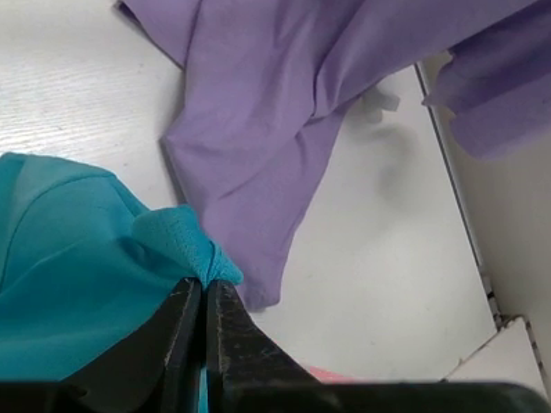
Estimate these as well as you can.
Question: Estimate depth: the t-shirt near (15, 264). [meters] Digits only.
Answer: 0.223

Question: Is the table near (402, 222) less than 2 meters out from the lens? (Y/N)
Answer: Y

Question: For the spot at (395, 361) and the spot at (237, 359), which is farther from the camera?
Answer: spot at (395, 361)

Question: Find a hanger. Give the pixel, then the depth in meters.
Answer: hanger not visible

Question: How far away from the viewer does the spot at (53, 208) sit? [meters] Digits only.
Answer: 0.224

